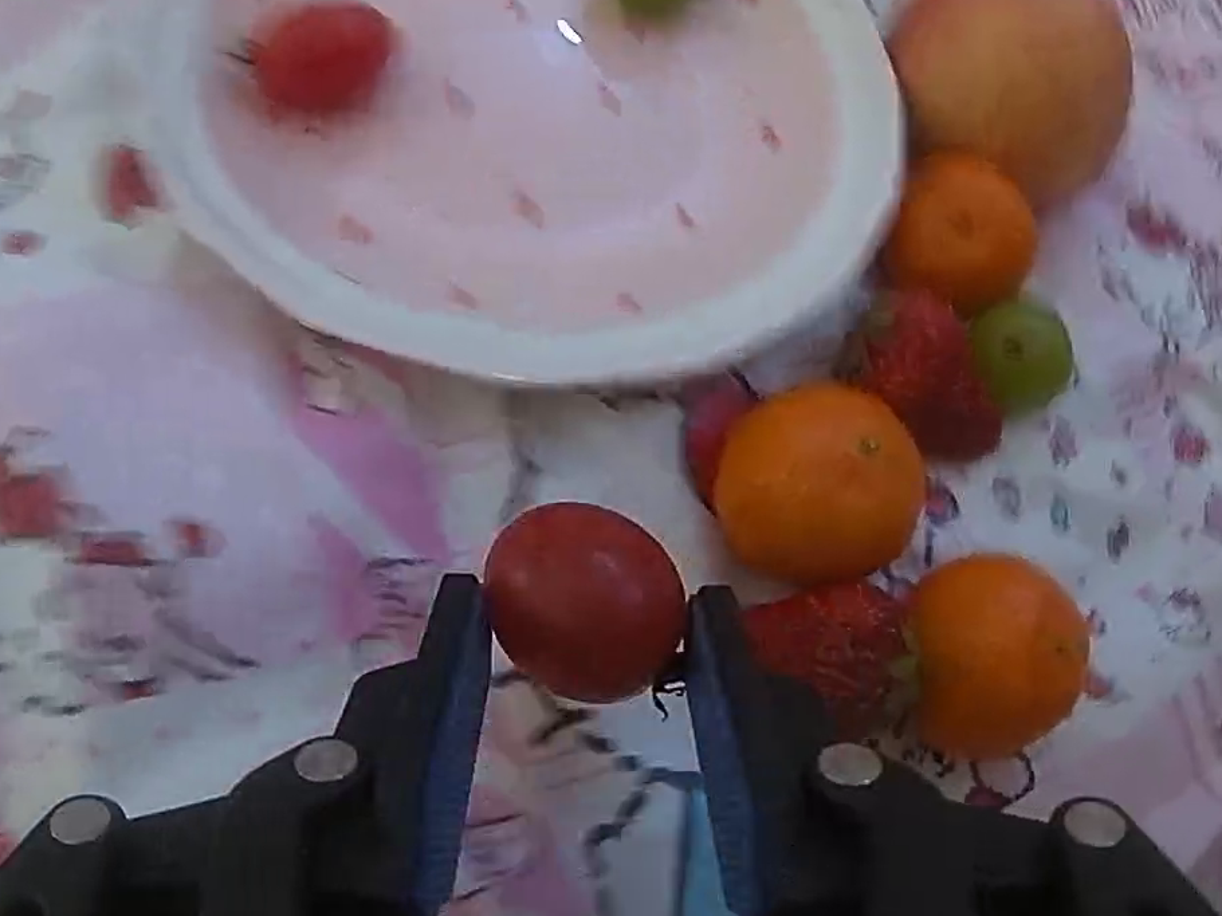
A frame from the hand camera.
the small red tomato near (x=581, y=593) width estimate:
3.1 cm
the plate distance to camera:
20.1 cm
distance camera to the small red tomato near (x=581, y=593):
11.5 cm
the plate near (x=560, y=193)–the small red tomato near (x=581, y=593) distance:
11.6 cm
